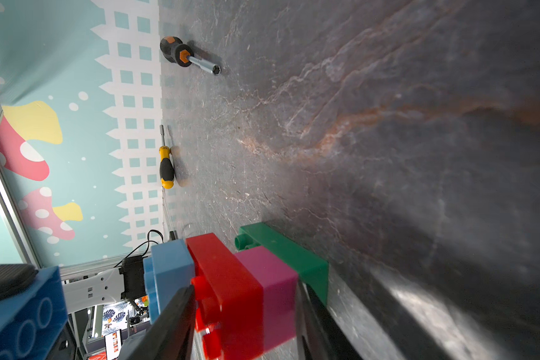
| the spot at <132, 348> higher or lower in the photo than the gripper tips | lower |
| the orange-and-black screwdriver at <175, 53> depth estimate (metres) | 0.278 |
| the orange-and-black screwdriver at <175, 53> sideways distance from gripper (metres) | left: 0.089 |
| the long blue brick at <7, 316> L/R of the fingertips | left |
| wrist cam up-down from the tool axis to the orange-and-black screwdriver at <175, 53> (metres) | up: 0.106 |
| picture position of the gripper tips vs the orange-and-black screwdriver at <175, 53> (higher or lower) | lower |
